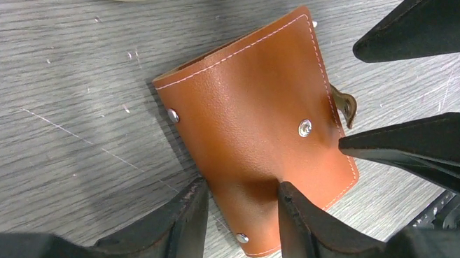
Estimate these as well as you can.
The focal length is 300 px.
With respect to the fingers, the shiny metal snap located at <304, 127> is located on the right.
Moving straight along its axis, the tool tip reaches the level of the shiny metal snap located at <304, 127> after 0.8 in.
